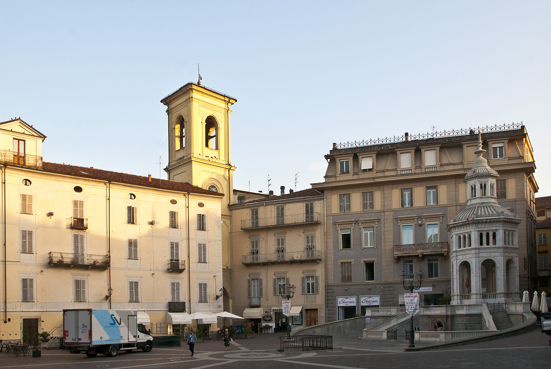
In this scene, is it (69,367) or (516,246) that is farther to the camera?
(516,246)

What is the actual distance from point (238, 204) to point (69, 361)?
32.6 metres

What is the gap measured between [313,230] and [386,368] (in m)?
33.9

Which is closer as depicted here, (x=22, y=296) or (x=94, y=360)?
(x=94, y=360)

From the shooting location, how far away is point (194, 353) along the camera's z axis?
3425cm

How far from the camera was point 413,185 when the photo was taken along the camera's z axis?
5338 cm

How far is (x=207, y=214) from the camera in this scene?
55594 mm

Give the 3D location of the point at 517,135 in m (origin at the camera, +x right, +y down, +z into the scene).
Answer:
(19.98, -4.08, 50.50)

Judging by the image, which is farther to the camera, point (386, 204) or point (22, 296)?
point (386, 204)

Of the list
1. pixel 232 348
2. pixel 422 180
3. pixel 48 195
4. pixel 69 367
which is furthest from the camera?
pixel 422 180

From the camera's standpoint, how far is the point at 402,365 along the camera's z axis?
23453mm

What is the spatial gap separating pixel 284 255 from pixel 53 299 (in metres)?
21.6

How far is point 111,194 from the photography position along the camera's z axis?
48938 mm

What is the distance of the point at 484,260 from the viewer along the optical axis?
145ft

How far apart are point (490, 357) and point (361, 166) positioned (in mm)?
32200

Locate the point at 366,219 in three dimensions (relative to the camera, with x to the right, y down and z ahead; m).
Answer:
(8.10, 3.13, 54.47)

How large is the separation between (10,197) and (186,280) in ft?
53.3

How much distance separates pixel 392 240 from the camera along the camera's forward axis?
2099 inches

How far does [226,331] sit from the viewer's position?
38031mm

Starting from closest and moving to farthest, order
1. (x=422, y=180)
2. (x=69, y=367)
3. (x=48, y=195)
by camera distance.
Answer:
(x=69, y=367), (x=48, y=195), (x=422, y=180)

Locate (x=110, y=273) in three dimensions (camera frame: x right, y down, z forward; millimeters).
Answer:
(-12789, 6928, 47344)

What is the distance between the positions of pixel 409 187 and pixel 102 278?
26.8 meters

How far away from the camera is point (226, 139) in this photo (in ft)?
211
